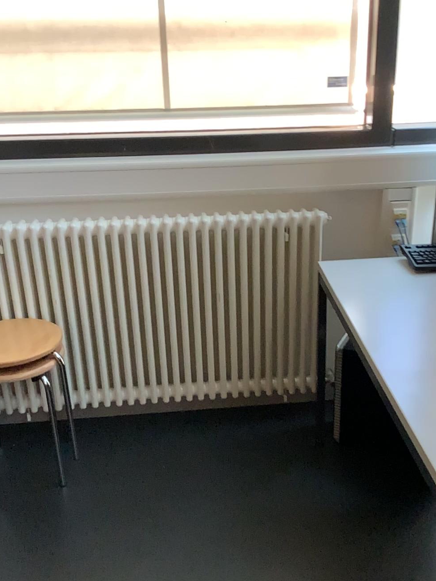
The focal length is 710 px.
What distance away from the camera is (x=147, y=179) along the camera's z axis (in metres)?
2.56

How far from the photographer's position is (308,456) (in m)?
2.61

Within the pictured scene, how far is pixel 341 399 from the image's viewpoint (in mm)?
2630

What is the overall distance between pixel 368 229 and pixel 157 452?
3.82 ft

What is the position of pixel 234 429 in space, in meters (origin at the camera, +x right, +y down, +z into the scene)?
(0.07, 0.55, 2.79)

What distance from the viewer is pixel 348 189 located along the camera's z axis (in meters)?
2.61

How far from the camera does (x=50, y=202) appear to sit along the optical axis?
2586 mm

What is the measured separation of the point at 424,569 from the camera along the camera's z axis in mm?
2046

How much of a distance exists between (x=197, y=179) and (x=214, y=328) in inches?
22.8

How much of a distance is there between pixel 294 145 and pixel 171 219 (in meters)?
0.52

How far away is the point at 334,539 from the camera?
2173 mm

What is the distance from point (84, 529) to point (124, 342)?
73 centimetres

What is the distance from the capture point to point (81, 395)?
2.79m

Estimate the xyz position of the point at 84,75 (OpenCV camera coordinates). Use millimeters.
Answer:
(-487, -786, 2648)

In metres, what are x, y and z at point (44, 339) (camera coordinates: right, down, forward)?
(-0.60, 0.17, 2.49)

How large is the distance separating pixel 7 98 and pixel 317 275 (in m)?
1.32

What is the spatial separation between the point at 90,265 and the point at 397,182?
3.85 ft

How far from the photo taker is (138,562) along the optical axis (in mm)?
2124
